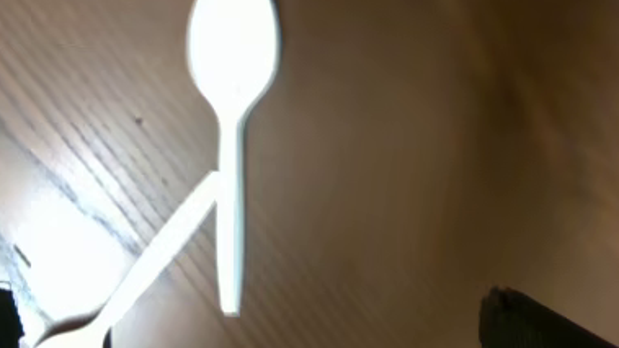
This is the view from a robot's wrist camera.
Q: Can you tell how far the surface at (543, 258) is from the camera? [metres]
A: The depth of the surface at (543, 258) is 0.289m.
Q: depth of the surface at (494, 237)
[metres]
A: The surface at (494, 237) sits 0.282m from the camera.
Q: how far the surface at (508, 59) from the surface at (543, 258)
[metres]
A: The distance from the surface at (508, 59) to the surface at (543, 258) is 0.104m.
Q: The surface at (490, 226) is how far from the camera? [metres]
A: The image puts the surface at (490, 226) at a depth of 0.280m.
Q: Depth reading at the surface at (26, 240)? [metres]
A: Judging by eye, the surface at (26, 240) is 0.252m from the camera.
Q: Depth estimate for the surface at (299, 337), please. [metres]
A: The distance between the lens and the surface at (299, 337) is 0.284m.
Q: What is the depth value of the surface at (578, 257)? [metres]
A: Measured from the camera, the surface at (578, 257) is 0.291m away.
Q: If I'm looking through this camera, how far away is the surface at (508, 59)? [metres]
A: The range from the camera to the surface at (508, 59) is 0.259m.
